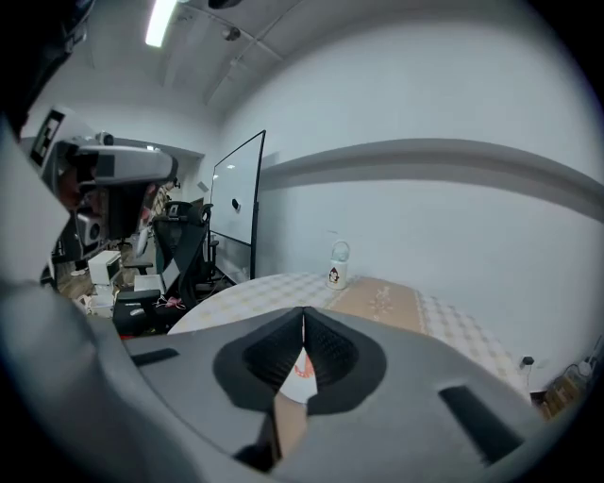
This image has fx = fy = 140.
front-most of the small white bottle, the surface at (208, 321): the surface at (208, 321)
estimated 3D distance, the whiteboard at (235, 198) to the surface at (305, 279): 953 mm
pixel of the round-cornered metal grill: can't see any round-cornered metal grill
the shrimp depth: shrimp not visible
